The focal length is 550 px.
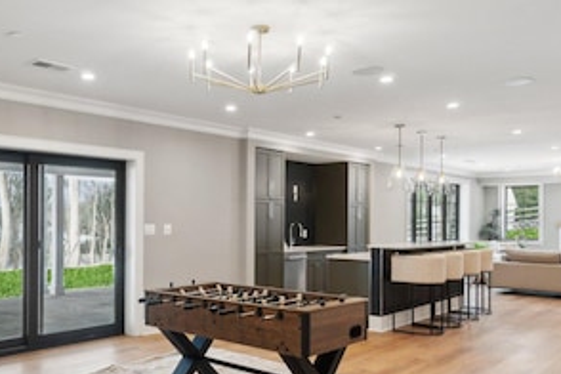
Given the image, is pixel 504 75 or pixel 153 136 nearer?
pixel 504 75

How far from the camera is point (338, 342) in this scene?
313cm

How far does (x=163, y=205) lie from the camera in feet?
20.8

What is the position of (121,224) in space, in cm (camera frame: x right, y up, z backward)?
(-184, -43, -608)

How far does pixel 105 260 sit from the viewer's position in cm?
596

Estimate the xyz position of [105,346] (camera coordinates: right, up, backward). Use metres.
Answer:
(-1.85, -1.69, -5.51)

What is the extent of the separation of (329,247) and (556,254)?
406cm

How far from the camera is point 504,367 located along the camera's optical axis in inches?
210

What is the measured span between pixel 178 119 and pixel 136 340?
2.63m

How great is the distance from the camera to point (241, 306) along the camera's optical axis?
3190 millimetres

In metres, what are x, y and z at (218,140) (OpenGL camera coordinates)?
(-0.85, 0.60, -7.20)

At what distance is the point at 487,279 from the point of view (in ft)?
31.1

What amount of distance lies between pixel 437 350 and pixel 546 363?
956mm

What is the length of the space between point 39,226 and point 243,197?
2948mm

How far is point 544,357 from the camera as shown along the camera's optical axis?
577cm

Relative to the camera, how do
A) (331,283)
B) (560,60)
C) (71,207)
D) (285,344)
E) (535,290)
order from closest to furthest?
(285,344)
(560,60)
(71,207)
(331,283)
(535,290)

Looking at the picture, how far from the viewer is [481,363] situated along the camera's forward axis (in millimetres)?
5433

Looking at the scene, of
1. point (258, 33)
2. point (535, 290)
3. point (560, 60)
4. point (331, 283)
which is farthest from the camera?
point (535, 290)

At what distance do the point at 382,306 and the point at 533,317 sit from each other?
2632 millimetres

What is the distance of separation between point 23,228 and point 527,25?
4.54 meters

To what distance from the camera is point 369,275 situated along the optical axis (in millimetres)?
6987

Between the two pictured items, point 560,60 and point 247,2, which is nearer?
point 247,2

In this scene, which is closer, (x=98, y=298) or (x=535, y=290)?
(x=98, y=298)
